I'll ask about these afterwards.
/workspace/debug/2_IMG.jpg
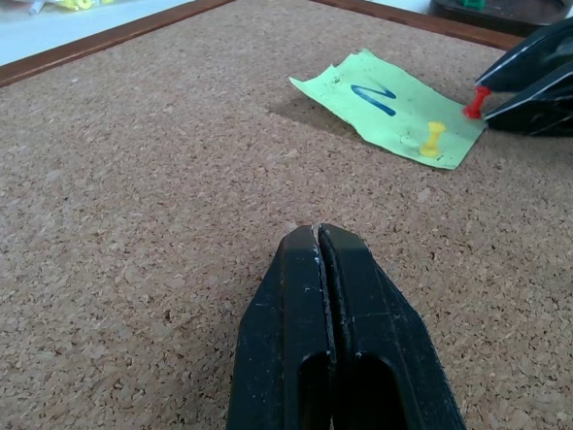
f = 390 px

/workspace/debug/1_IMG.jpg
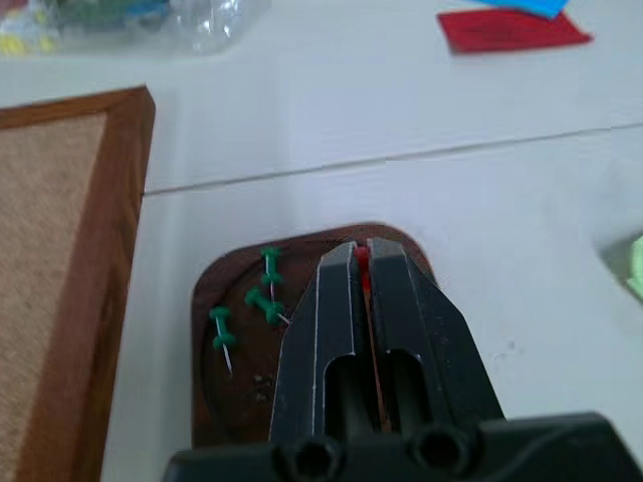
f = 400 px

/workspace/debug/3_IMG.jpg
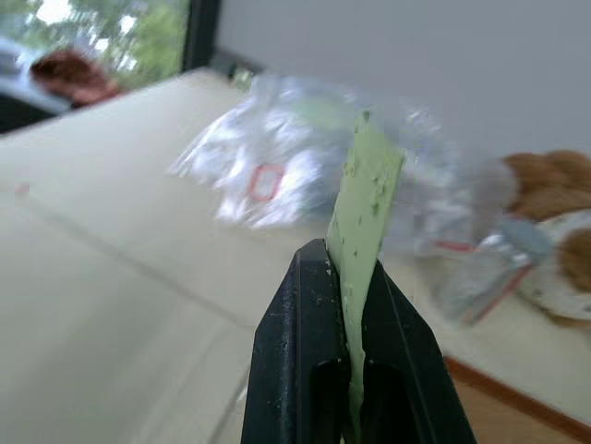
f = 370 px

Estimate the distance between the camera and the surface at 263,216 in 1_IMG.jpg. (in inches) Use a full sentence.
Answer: The distance from the camera to the surface at 263,216 in 1_IMG.jpg is 7.2 inches.
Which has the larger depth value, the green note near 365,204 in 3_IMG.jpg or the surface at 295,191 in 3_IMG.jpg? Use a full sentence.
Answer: Between the green note near 365,204 in 3_IMG.jpg and the surface at 295,191 in 3_IMG.jpg, the object deeper in the scene is the surface at 295,191 in 3_IMG.jpg.
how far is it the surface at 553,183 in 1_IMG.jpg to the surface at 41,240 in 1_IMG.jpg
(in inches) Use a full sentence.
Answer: The surface at 553,183 in 1_IMG.jpg and the surface at 41,240 in 1_IMG.jpg sit about 9.4 inches from each other.
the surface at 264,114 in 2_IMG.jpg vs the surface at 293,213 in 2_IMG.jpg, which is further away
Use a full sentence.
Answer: Out of the surface at 264,114 in 2_IMG.jpg and the surface at 293,213 in 2_IMG.jpg, the one further from the camera is the surface at 264,114 in 2_IMG.jpg.
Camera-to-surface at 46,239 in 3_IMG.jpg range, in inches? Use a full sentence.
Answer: The camera sees the surface at 46,239 in 3_IMG.jpg at a depth of 11.7 inches.
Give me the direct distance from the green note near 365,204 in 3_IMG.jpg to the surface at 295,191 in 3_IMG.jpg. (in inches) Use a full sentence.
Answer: Going straight from the green note near 365,204 in 3_IMG.jpg to the surface at 295,191 in 3_IMG.jpg covers 12.9 inches.
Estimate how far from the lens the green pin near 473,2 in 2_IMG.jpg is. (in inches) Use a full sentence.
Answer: The range from the camera to the green pin near 473,2 in 2_IMG.jpg is 10.6 inches.
